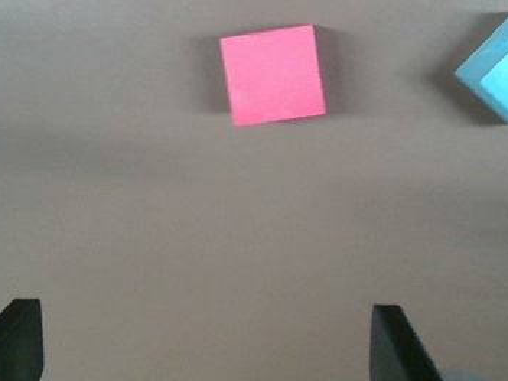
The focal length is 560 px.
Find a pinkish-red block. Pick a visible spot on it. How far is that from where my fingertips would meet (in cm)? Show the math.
Where the fingertips would meet: at (207, 333), depth ≈ 16.4 cm
Pinkish-red block: at (272, 65), depth ≈ 36.4 cm
Forward = object depth - fingertip depth = 36.4 - 16.4 = 20.0 cm
Right of the fingertips ≈ 2.9 cm
Down from the fingertips ≈ -9.9 cm
Straight-line distance = sqrt(forward^2 + right^2 + down^2) = sqrt(20.0^2 + 2.9^2 + (-9.9)^2) = 22.5 cm
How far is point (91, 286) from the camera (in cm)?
47.0
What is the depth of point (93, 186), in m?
0.46
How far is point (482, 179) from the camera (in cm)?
42.5
